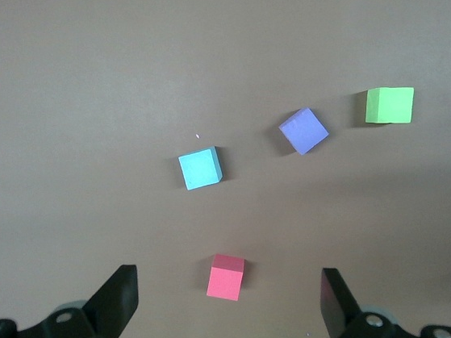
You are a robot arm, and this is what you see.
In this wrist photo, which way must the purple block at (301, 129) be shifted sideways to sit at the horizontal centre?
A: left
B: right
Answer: A
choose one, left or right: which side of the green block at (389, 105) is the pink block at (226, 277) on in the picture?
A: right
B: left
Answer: B
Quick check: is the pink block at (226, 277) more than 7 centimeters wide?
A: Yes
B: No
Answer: B
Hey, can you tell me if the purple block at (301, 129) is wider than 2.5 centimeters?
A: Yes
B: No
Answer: A
